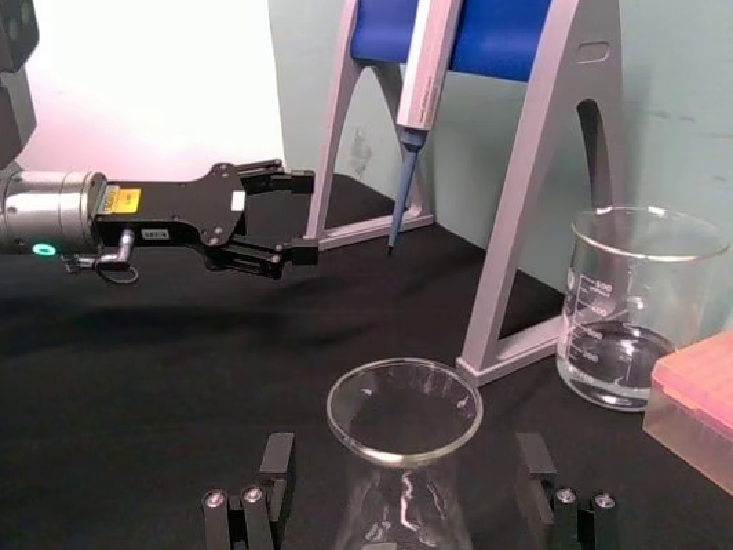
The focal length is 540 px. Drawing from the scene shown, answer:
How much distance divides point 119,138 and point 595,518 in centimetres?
103.0

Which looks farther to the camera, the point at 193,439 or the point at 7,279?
the point at 7,279

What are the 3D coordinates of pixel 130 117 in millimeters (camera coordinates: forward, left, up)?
(972, 420, 280)

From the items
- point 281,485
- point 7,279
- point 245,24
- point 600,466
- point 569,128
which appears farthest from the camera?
point 245,24

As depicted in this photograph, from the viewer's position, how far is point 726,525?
27.8cm

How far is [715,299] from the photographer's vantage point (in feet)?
1.229

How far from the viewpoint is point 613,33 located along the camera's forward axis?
0.325m

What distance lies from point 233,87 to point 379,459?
1.001 meters

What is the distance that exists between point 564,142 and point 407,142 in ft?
0.476

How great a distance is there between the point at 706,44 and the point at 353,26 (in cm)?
31.0

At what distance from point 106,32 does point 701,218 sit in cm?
92.8

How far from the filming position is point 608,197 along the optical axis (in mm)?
387

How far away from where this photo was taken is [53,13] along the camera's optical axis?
0.866m

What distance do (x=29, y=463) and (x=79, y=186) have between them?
0.581 ft

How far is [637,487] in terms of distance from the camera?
0.303 meters

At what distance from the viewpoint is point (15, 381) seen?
414 mm

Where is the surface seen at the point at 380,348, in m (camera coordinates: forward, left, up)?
(0.434, -0.012, -0.058)

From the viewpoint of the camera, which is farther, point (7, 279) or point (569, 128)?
point (7, 279)

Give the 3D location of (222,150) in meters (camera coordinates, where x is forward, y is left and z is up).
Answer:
(1.063, 0.280, 0.242)

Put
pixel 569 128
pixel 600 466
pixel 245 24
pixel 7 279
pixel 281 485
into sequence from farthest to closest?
pixel 245 24 → pixel 7 279 → pixel 569 128 → pixel 600 466 → pixel 281 485

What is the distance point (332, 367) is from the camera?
0.414 meters

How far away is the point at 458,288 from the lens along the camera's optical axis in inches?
20.38

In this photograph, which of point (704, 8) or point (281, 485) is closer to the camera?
point (281, 485)
